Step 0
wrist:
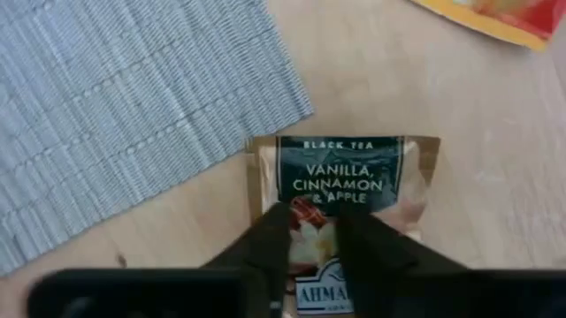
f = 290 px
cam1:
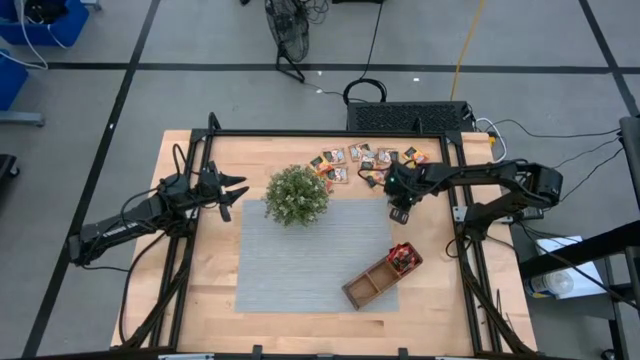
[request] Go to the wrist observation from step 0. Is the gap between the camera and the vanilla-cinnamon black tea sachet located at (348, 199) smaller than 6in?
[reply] yep
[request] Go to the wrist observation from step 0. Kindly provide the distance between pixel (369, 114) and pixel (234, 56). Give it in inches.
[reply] 1.8
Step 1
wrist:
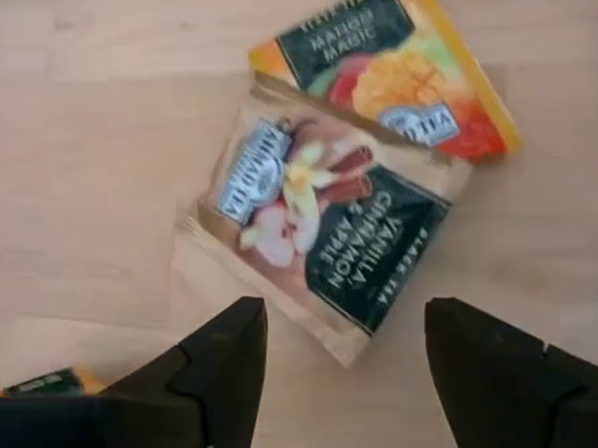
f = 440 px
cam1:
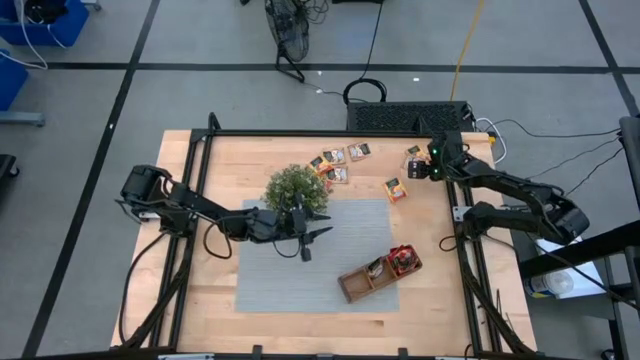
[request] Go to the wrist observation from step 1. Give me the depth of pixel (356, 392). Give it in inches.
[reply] 4.9
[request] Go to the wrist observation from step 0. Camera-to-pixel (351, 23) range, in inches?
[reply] 3.4
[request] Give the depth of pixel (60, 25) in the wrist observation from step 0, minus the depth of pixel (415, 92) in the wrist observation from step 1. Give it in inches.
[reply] -1.9
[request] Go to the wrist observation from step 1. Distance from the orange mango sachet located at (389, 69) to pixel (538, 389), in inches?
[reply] 4.0
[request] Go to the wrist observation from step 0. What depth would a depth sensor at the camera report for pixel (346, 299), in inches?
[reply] 3.5
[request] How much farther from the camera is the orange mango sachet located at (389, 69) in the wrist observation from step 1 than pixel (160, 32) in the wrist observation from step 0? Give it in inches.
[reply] 2.0
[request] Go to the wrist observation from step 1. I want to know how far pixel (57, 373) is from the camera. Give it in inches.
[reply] 5.8
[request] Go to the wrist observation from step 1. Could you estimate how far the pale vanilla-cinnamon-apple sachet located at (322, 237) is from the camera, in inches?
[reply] 4.9
